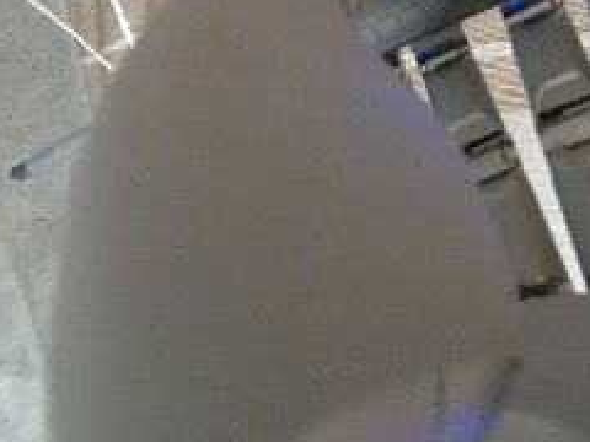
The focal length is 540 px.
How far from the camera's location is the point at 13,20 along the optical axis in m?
0.947

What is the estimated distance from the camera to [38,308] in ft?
3.261

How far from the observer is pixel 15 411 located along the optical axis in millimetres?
985

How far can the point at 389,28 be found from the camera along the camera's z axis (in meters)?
0.123

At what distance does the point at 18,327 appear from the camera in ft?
3.202
